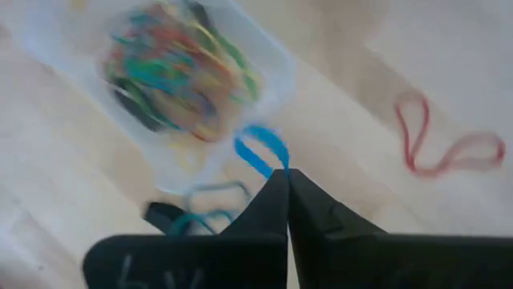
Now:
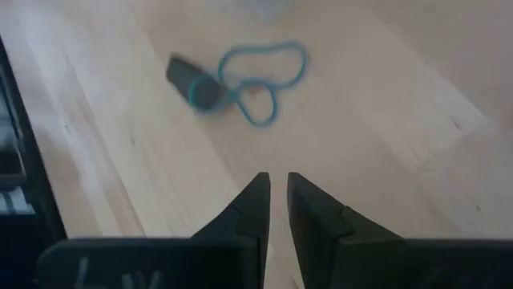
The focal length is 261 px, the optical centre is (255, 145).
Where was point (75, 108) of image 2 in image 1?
[39, 247]
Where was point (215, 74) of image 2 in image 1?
[181, 207]
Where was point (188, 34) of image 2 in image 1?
[149, 176]
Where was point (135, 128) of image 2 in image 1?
hidden
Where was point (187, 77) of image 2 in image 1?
[165, 221]
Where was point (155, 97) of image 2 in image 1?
[131, 228]
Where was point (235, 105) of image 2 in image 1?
[203, 228]
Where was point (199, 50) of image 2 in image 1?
[163, 189]
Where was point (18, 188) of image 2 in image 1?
out of view
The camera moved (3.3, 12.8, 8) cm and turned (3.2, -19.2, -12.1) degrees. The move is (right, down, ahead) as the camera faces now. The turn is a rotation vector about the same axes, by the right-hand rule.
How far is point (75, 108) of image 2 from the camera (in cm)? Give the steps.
Same point in image 1: (39, 247)
Lens distortion: small
With the camera's turn undone = (39, 247) rotated by (-3.2, 19.2, 12.1) degrees = (141, 212)
Parallax in y = 212 - 108 = 104 px
Pixels from centre = 212 - 145 = 67 px
Depth = (focal length × move down - pixels from centre × move ahead) / parallax = (261 × 12.8 - 67 × 8) / 104 = (3340.8 - 536) / 104 = 2804.8 / 104 = 27.0 cm
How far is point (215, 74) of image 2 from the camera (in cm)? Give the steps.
Same point in image 1: (181, 207)
Lens distortion: small
With the camera's turn undone = (181, 207) rotated by (-3.2, 19.2, 12.1) degrees = (257, 212)
Parallax in y = 212 - 74 = 138 px
Pixels from centre = 212 - 145 = 67 px
Depth = (focal length × move down - pixels from centre × move ahead) / parallax = (261 × 12.8 - 67 × 8) / 138 = (3340.8 - 536) / 138 = 2804.8 / 138 = 20.3 cm
